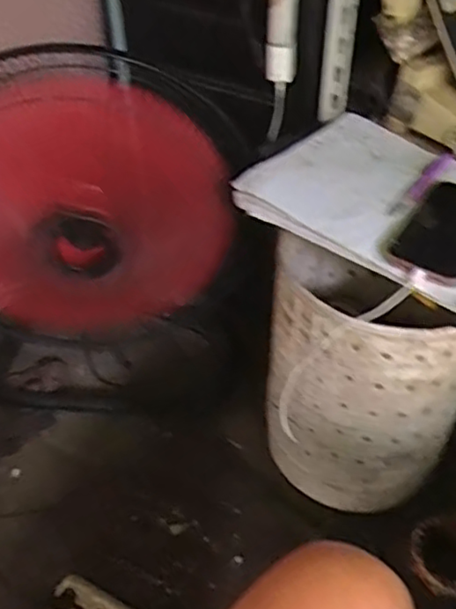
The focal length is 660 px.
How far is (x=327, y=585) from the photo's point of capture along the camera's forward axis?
0.443m

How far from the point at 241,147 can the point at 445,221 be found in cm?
28.1

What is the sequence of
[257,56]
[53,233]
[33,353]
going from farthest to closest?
[33,353] > [257,56] > [53,233]

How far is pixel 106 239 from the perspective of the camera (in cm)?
80.0

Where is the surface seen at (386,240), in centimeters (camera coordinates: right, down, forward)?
(16.0, -6.4, 65.3)

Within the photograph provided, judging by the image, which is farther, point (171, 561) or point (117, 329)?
point (117, 329)

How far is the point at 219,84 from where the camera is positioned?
81.0 cm

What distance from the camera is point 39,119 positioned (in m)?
0.747

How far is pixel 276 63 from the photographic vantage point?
0.782 meters

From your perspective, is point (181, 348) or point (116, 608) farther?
point (181, 348)

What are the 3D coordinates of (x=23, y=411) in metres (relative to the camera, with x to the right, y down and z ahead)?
(-0.303, 0.157, 1.007)

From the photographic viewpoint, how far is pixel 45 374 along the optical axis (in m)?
1.091

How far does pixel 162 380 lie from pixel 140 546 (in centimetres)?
24.6

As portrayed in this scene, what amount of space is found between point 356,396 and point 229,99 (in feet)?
1.289

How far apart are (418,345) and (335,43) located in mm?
393

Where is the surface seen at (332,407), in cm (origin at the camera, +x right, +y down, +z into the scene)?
(12.1, 11.8, 76.5)

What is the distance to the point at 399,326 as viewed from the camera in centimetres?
64.6

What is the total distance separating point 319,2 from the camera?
774 mm

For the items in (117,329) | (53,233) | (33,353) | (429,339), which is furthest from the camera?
(33,353)

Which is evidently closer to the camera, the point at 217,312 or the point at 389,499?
the point at 389,499

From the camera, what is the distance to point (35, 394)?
103.8cm

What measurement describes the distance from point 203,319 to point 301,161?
0.325 meters

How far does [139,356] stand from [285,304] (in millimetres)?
355
